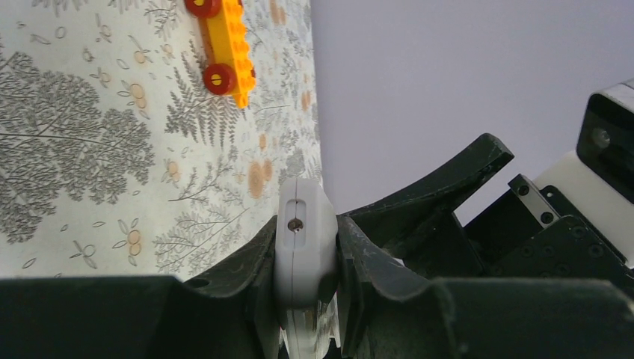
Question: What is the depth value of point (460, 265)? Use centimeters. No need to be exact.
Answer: The camera is 19 cm from point (460, 265).

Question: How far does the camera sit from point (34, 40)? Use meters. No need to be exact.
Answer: Around 0.15 m.

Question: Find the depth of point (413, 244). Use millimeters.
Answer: It's about 212 mm away.

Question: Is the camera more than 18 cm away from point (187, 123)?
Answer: Yep.

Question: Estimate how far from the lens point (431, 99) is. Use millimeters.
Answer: It's about 704 mm away.

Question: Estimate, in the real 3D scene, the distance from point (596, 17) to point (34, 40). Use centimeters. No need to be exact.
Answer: Roughly 84 cm.

